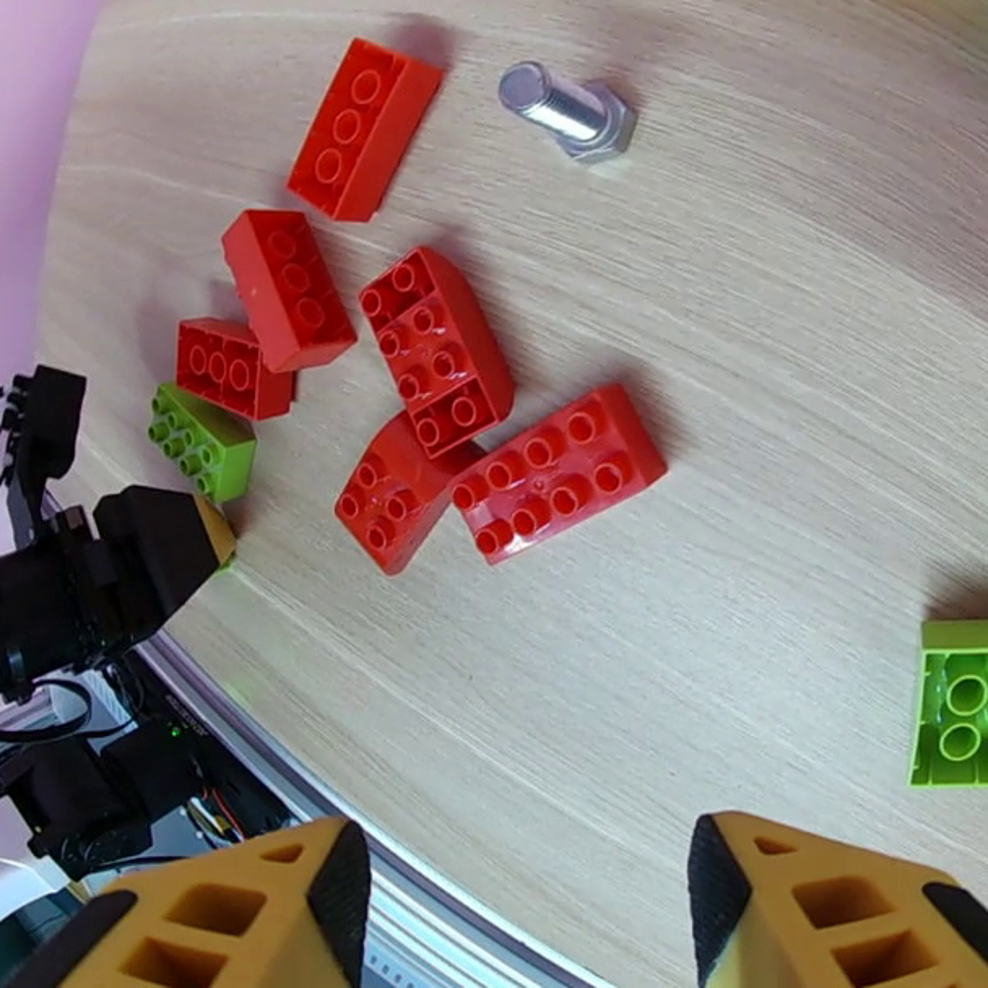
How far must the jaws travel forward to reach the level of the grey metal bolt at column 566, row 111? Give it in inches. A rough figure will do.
5 inches
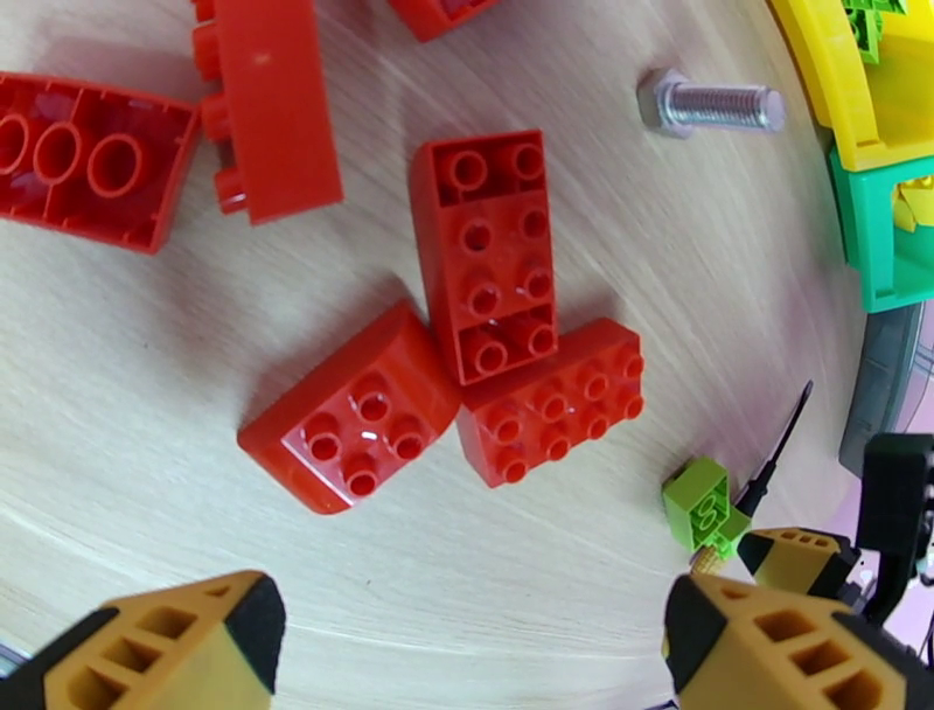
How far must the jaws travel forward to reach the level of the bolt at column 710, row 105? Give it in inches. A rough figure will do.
3 inches
